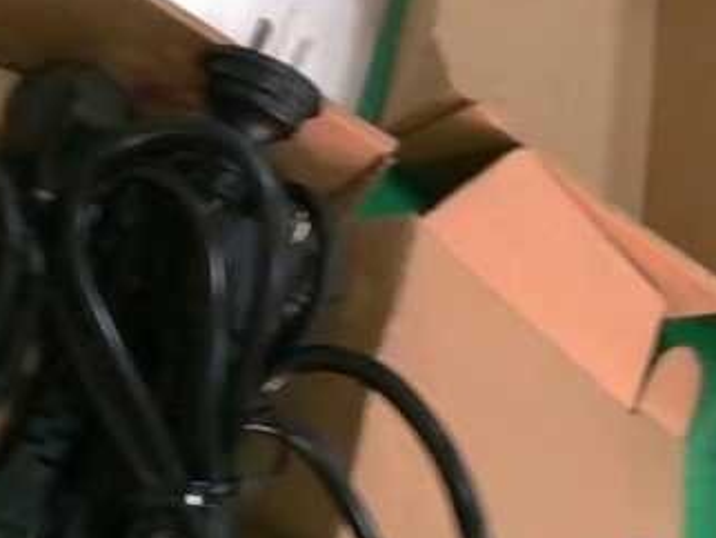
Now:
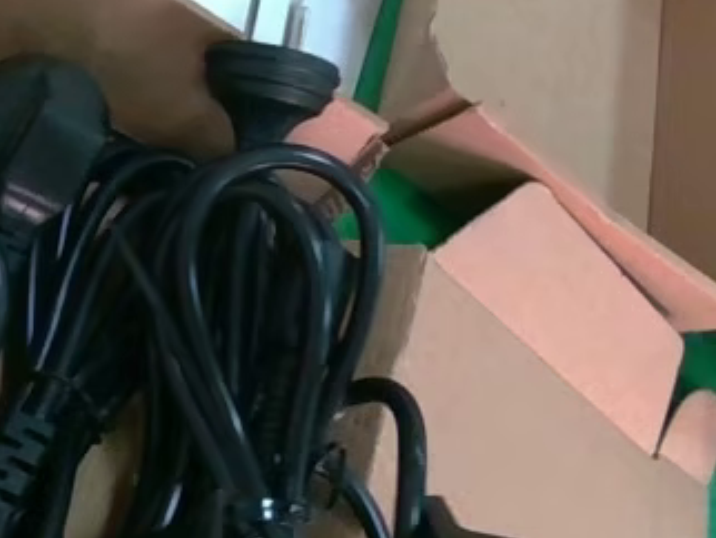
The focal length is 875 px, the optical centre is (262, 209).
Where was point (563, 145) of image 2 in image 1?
[560, 140]
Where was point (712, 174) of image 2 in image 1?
[704, 167]
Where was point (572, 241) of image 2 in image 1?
[566, 231]
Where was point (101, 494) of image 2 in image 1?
hidden
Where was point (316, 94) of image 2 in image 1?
moved
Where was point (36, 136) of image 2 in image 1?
[69, 135]
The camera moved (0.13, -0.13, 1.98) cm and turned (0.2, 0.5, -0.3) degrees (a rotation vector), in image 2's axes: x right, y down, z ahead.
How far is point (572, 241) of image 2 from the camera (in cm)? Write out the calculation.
Same point in image 1: (566, 231)
Lens distortion: small
Without the rotation = (566, 231) rotated by (-0.2, -0.5, 0.3) degrees = (557, 236)
Parallax in x = 557 - 572 = -15 px
Pixels from centre = 557 - 262 = 295 px
Depth = (focal length * move right - pixels from centre * move ahead) / parallax = (875 * 0.13 - 295 * 1.98) / (-15) = (113.75 - 584.1) / (-15) = -470.35 / (-15) = 31.4 cm
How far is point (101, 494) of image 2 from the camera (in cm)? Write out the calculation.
Same point in image 1: hidden, so can't triangulate
Estimated depth: about 24.1 cm
